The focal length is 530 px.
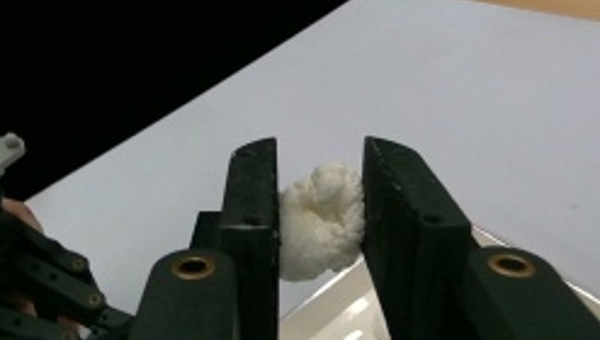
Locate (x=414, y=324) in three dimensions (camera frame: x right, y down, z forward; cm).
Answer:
(1.7, 2.3, 7.9)

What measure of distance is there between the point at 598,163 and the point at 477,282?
28.6cm

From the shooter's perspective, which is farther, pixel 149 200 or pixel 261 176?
pixel 149 200

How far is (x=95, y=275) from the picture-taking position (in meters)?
0.39

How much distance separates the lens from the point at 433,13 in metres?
0.52

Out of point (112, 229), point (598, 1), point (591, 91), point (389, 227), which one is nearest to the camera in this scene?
point (389, 227)

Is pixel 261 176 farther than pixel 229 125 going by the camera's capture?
No

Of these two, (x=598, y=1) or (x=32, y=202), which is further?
(x=32, y=202)

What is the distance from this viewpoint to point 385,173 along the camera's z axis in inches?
3.63

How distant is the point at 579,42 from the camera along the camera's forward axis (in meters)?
0.40

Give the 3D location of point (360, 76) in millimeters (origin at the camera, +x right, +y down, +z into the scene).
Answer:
(55, -86, 482)

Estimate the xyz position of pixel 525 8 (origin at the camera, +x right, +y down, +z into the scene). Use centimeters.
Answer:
(21.3, -15.3, 50.1)

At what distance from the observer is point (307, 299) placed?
0.29 m

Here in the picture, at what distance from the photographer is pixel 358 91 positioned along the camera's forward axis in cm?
46.3

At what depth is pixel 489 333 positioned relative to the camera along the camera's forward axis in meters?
0.06

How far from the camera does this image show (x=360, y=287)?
0.29 metres

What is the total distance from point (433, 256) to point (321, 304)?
22.0cm

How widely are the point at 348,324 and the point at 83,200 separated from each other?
0.31 m

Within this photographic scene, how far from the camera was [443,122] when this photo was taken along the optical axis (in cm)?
38.9

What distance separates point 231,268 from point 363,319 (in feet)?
0.74

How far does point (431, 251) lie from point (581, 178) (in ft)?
0.89

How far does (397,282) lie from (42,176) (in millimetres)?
1234

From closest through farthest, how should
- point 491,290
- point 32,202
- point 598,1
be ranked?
1. point 491,290
2. point 598,1
3. point 32,202
